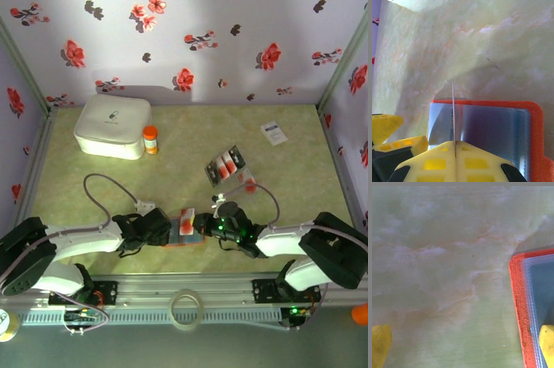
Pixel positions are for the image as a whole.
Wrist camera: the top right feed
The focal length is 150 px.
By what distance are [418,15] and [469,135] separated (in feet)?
0.79

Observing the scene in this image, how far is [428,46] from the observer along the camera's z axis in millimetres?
228

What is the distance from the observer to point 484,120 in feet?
0.43

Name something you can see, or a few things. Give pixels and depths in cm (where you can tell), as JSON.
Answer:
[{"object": "card", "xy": [452, 110]}, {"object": "holder", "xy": [537, 113], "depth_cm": 10.2}]

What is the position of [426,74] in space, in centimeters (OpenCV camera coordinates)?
(-5.7, -2.5, 22.4)

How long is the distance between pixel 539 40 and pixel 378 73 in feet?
1.62

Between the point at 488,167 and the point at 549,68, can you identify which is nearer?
the point at 488,167

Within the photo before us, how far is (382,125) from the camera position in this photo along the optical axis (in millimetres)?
238

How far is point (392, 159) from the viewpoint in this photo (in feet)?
0.44

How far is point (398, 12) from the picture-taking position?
0.37 metres

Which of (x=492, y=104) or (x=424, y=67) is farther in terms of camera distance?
(x=424, y=67)

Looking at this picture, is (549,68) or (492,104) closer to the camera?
(549,68)

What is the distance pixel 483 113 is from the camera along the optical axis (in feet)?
0.43

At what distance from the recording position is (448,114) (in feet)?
0.54

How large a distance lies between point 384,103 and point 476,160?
0.38 metres

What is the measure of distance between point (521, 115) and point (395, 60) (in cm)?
32.8

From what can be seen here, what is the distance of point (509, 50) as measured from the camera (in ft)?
0.40

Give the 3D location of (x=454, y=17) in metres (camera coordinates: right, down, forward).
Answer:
(-0.011, -0.092, 0.184)
